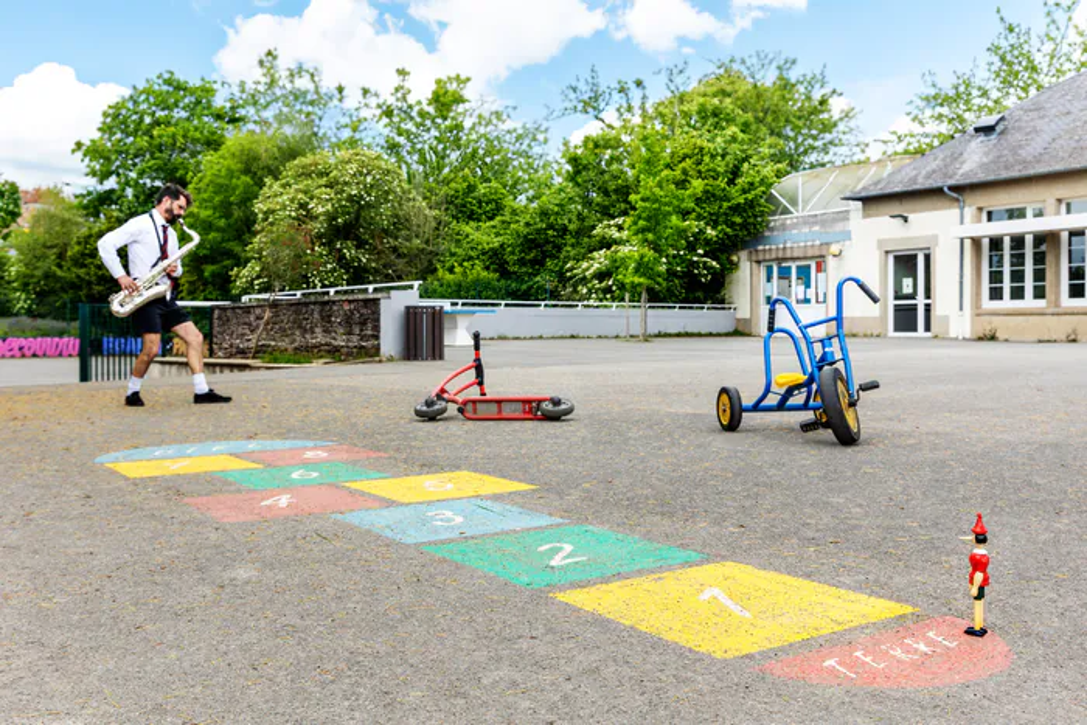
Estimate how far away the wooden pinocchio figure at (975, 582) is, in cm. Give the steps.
Edge pixels: (981, 513), (974, 636)
Real size ≈ 38.0 cm
Size in pixels = √((981 − 974)² + (636 − 513)²) = 123 px
Focal length ≈ 1010 px
Depth = focal length × real size / size in pixels = 1010 × 38.0 / 123 = 312.0 cm
